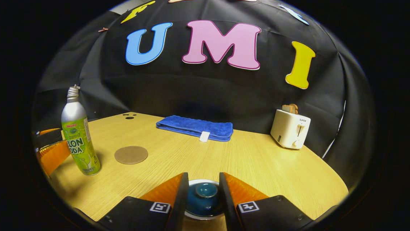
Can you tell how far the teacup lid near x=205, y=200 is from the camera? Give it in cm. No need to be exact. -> 9cm.
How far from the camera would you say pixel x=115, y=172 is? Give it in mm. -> 164mm.
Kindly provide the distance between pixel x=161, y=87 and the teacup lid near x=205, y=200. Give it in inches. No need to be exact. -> 26in.
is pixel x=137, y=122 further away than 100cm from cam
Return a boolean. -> False
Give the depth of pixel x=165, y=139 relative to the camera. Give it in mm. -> 411mm.
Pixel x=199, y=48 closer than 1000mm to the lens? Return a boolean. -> True
